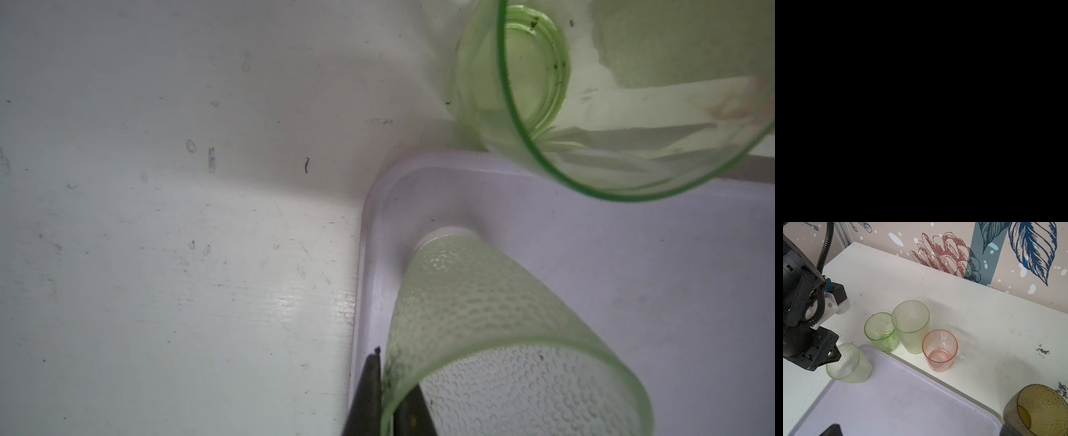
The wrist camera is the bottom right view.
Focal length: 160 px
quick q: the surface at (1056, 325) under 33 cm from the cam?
no
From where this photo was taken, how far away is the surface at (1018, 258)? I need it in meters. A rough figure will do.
about 0.44 m
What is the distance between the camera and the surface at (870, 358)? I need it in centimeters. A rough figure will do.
about 41 cm
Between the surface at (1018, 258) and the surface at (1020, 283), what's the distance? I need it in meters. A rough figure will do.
about 0.07 m
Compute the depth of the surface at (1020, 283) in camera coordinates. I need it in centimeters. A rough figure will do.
about 48 cm
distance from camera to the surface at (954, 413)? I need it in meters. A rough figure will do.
about 0.33 m
